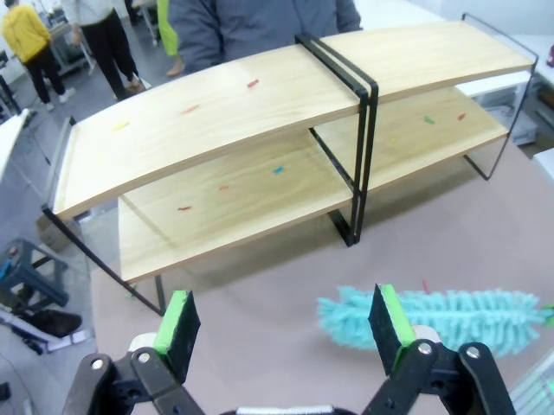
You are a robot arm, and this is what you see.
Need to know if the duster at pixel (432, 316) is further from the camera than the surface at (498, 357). Nope
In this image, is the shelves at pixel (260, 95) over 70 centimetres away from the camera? Nope
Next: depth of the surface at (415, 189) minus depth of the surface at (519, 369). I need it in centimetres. 26.7
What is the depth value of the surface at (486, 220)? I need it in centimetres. 60.6
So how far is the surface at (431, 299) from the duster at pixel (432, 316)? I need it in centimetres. 2.2
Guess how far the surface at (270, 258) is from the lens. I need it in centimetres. 62.7
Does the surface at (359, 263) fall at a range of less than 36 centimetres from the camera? Nope
